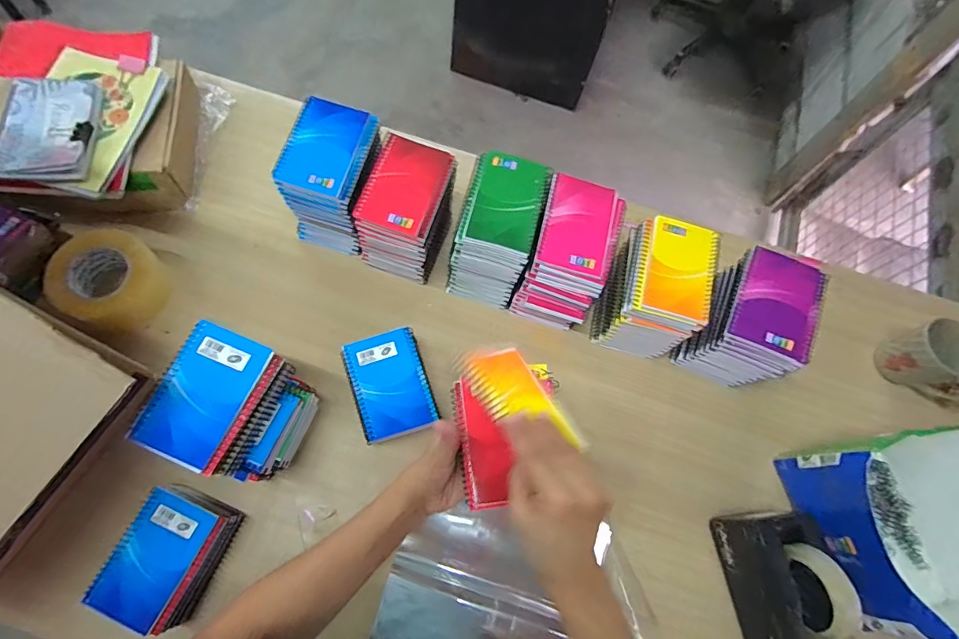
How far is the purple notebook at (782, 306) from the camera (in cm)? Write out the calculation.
Edges: (789, 255), (765, 348)
True span: about 11.4 cm
Apparent span = sqrt((789 - 765)^2 + (348 - 255)^2) = 96 px
Focal length: about 450 px
Depth = focal length * true span / apparent span = 450 * 11.4 / 96 = 53.4 cm
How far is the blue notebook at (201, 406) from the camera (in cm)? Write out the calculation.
Edges: (239, 334), (164, 458)
True span: about 13.9 cm
Apparent span = sqrt((239 - 164)^2 + (458 - 334)^2) = 145 px
Depth = focal length * true span / apparent span = 450 * 13.9 / 145 = 43.1 cm
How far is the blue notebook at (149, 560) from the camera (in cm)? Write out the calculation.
Edges: (186, 498), (115, 623)
True span: about 16.1 cm
Apparent span = sqrt((186 - 115)^2 + (623 - 498)^2) = 144 px
Depth = focal length * true span / apparent span = 450 * 16.1 / 144 = 50.3 cm
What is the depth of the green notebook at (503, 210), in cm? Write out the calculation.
Edges: (514, 155), (493, 244)
True span: about 11.1 cm
Apparent span = sqrt((514 - 493)^2 + (244 - 155)^2) = 91 px
Depth = focal length * true span / apparent span = 450 * 11.1 / 91 = 54.9 cm
